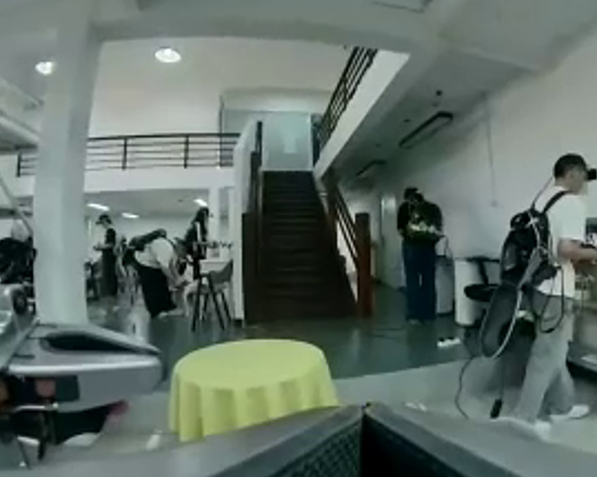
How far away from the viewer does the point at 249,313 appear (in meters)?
3.966

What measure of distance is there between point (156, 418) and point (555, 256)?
8.409 feet

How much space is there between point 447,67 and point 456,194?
1727mm

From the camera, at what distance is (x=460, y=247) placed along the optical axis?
393.5 centimetres

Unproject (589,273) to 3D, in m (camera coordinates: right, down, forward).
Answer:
(2.184, 0.277, 1.952)

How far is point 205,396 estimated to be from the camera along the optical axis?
3.613 feet

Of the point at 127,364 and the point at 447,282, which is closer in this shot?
the point at 127,364

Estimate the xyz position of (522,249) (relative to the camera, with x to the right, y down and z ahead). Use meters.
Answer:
(1.265, 0.064, 1.636)

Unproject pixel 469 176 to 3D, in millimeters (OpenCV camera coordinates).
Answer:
(2049, -770, 3678)

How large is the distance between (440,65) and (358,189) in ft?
10.541

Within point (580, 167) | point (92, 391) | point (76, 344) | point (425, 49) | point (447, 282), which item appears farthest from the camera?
point (447, 282)

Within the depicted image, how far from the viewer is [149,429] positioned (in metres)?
1.982

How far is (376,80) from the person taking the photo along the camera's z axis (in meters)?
3.144

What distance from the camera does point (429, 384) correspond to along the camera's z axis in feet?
7.145

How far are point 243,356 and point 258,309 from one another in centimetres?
278.4

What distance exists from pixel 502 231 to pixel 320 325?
2.212 m

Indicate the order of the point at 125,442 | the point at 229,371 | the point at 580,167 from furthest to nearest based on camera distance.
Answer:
the point at 125,442 → the point at 580,167 → the point at 229,371

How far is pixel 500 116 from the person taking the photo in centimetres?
301.7

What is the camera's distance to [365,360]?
245.5 cm

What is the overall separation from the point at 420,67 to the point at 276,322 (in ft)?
9.861

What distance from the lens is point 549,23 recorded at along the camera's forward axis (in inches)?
75.00

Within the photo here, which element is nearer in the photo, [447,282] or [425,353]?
[425,353]
